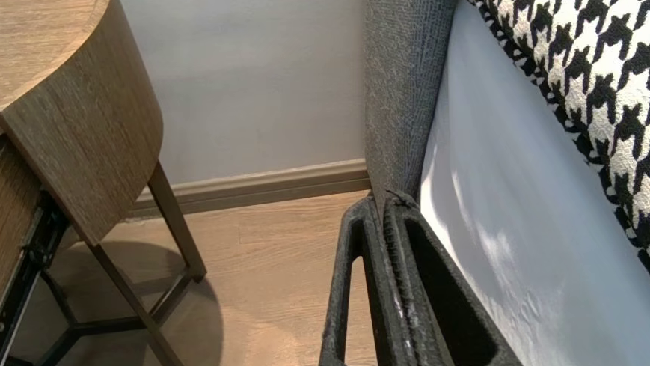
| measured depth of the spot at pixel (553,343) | 0.297 metres |
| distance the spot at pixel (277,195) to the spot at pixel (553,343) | 0.813 metres |
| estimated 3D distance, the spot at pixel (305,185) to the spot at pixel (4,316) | 0.750 metres |
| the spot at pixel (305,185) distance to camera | 1.050 metres |
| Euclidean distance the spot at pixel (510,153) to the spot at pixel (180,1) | 0.552 metres |
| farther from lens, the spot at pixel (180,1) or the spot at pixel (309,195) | the spot at pixel (309,195) |
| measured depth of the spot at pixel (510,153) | 0.319 metres |
